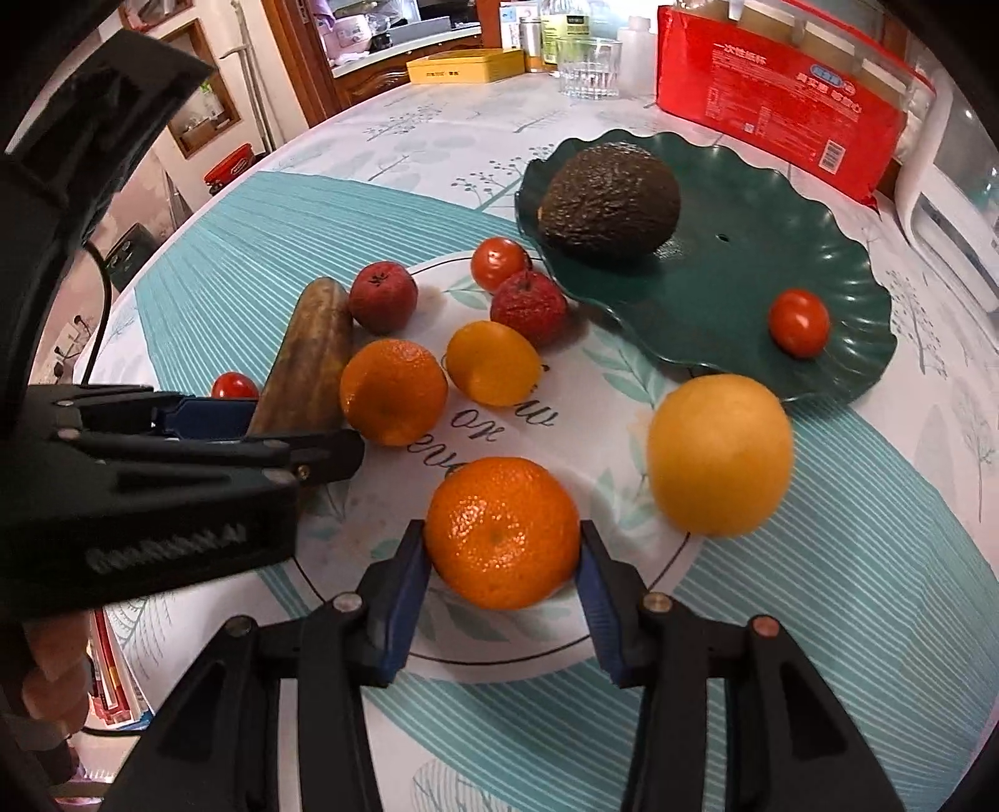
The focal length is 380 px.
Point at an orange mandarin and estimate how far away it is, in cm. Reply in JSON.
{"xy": [503, 531], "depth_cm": 9.8}
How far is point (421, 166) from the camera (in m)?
0.260
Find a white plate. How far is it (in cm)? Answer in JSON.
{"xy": [612, 425], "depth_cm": 14.6}
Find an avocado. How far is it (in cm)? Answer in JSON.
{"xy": [609, 200], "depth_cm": 14.1}
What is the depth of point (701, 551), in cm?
12.1
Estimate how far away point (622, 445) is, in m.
0.142
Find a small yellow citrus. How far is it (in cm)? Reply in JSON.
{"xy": [494, 363], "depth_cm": 13.3}
